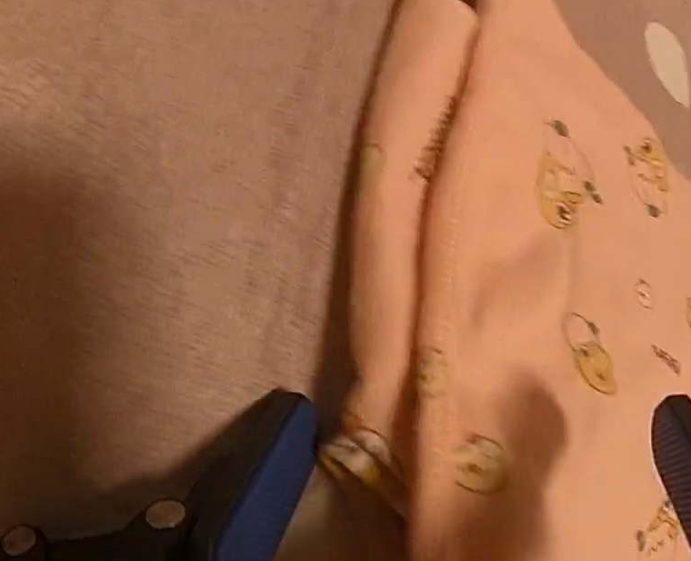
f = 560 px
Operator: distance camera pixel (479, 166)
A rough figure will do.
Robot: 149 mm
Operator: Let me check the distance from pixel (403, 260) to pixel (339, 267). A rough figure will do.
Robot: 15 mm
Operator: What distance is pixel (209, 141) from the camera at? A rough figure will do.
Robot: 116 mm
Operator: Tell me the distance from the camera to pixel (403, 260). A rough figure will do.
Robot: 132 mm
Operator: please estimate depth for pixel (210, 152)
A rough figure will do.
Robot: 116 mm
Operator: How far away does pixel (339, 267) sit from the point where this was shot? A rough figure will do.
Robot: 131 mm
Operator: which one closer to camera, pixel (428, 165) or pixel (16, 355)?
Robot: pixel (16, 355)
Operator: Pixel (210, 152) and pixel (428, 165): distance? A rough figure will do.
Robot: 58 mm
